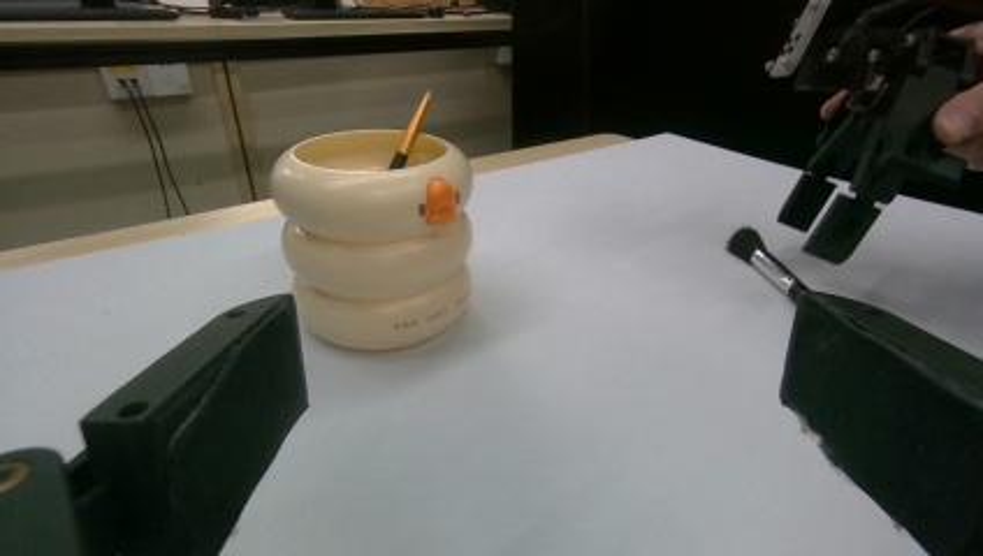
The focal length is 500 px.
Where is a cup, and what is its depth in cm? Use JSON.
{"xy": [376, 237], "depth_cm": 23.4}
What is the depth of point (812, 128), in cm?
92.4
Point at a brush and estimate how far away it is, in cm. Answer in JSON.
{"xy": [763, 265], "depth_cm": 35.6}
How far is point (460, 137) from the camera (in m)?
1.822
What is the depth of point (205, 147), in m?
1.322
